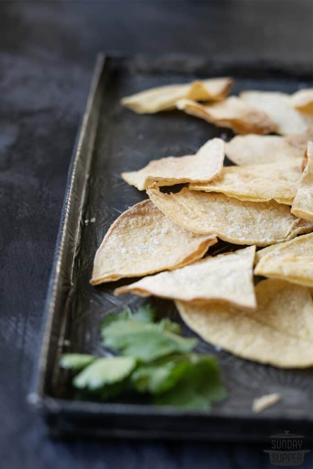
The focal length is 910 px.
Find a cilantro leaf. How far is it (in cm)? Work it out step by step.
Location: (143, 339)
Edge pixels: (101, 333), (193, 347)
Apparent size = √((193 − 101)² + (347 − 333)²) = 93 px
True size ≈ 4.2 cm
Depth = focal length × true size / apparent size = 910 × 4.2 / 93 = 41.1 cm
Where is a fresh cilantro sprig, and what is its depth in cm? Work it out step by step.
Location: (148, 363)
Edge pixels: (63, 355), (220, 379)
Apparent size = √((220 − 63)² + (379 − 355)²) = 159 px
True size ≈ 7.0 cm
Depth = focal length × true size / apparent size = 910 × 7.0 / 159 = 40.1 cm
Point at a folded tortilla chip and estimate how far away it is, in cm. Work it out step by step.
Location: (204, 280)
Edge pixels: (114, 292), (252, 275)
Apparent size = √((252 − 114)² + (292 − 275)²) = 139 px
True size ≈ 6.6 cm
Depth = focal length × true size / apparent size = 910 × 6.6 / 139 = 43.2 cm
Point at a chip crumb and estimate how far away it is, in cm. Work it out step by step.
Location: (265, 402)
Edge pixels: (252, 408), (279, 394)
Apparent size = √((279 − 252)² + (408 − 394)²) = 30 px
True size ≈ 1.4 cm
Depth = focal length × true size / apparent size = 910 × 1.4 / 30 = 42.5 cm
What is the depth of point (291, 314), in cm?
42.8
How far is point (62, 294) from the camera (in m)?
0.441
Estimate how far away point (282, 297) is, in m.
0.434
